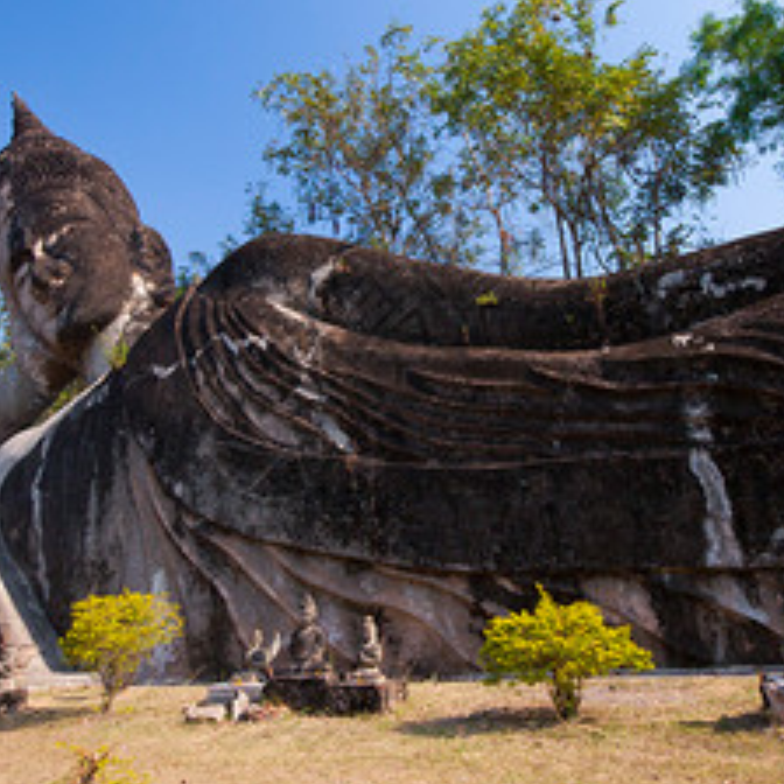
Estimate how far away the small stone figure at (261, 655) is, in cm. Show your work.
Edge pixels: (277, 631), (261, 681)
True size ≈ 40.3 cm
Size in pixels = sqrt((277 - 261)^2 + (681 - 631)^2) = 52 px
Focal length ≈ 880 px
Depth = focal length * true size / size in pixels = 880 * 40.3 / 52 = 682.0 cm
